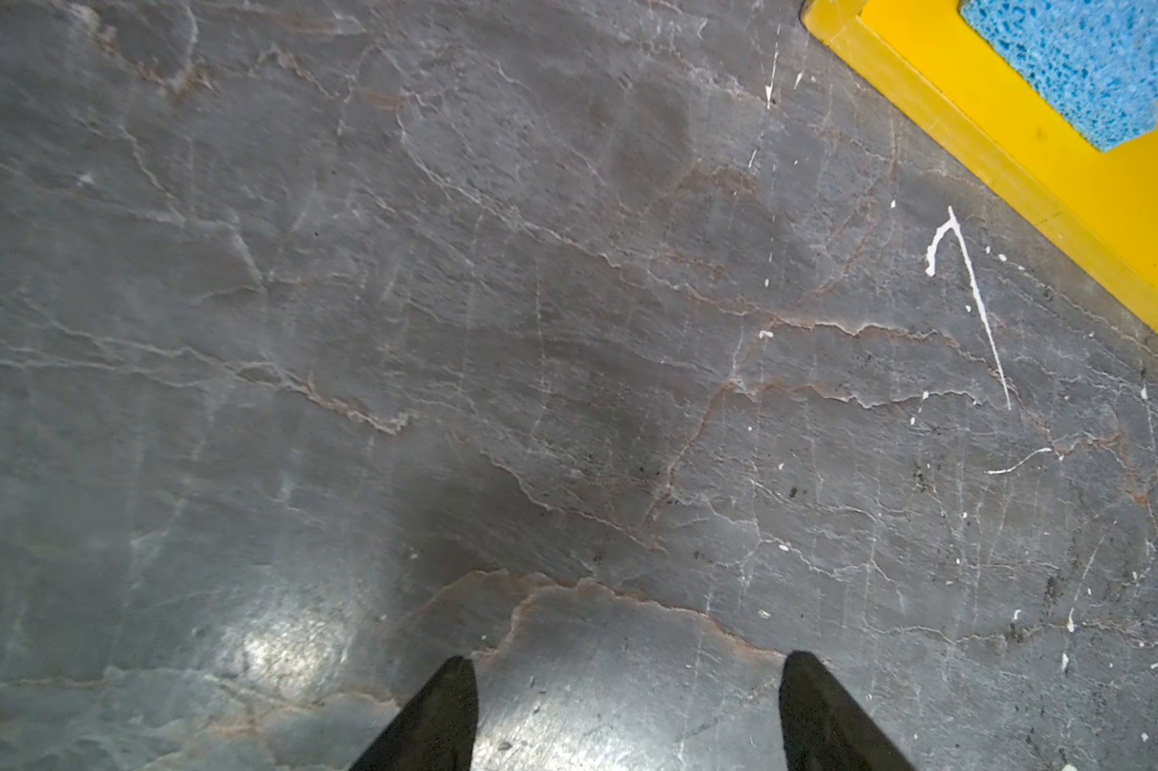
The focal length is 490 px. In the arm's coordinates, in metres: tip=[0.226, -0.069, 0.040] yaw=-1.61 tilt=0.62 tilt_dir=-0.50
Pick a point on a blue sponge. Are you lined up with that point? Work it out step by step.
Blue sponge: at (1093, 52)
Where the gripper would land if lowered vertically: (586, 634)
Gap right in the picture ≈ 0.157 m
Gap up in the picture ≈ 0.162 m
Picture right, in the arm's axes = (cos(yaw), sin(yaw)) = (cos(-1.61), sin(-1.61)) = (-0.039, -0.999)
Picture up, in the arm's axes = (-sin(yaw), cos(yaw)) = (0.999, -0.039)
Move = gap right × picture right + gap up × picture up = 0.157 × (-0.039, -0.999) + 0.162 × (0.999, -0.039) = (0.156, -0.163) m
Goal = tip + move = (0.226, -0.069) + (0.156, -0.163) = (0.382, -0.232) m
Distance to move = √(0.156² + (-0.163)²) = 0.226 m
Lined up (within 0.02 m)? 0.226 ≥ 0.02, so no
